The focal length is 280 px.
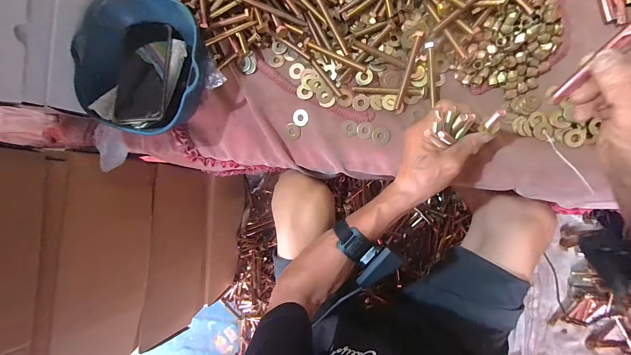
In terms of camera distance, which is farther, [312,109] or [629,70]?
[312,109]

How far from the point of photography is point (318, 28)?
1.337ft

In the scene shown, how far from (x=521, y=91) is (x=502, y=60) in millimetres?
50

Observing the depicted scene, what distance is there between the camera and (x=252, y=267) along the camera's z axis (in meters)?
0.773

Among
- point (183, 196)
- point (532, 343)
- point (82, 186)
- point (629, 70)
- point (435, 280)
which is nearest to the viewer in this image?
point (629, 70)

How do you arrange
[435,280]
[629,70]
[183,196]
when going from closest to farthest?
[629,70] → [435,280] → [183,196]

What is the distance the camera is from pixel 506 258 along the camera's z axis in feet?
1.551

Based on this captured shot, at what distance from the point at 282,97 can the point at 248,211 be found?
0.542 metres

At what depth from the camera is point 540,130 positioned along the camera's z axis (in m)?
0.377

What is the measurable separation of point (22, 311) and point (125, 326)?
21.8 cm

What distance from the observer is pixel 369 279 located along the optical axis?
377 mm

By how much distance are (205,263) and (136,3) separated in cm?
57.5

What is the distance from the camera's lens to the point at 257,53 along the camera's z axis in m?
0.429

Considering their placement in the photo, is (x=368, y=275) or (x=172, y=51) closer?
(x=368, y=275)

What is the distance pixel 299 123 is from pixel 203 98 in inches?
6.29

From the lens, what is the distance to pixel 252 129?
1.409 feet

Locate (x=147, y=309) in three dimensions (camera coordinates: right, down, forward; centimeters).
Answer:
(-32.1, 25.2, 52.8)

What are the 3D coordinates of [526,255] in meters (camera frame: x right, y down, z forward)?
(0.351, 0.130, 0.459)

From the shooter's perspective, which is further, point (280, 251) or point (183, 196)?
point (183, 196)

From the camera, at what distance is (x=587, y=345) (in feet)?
2.538

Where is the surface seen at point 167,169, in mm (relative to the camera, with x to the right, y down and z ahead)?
(-320, -17, 596)

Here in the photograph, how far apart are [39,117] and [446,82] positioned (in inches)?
26.23

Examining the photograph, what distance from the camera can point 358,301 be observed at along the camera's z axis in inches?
26.94
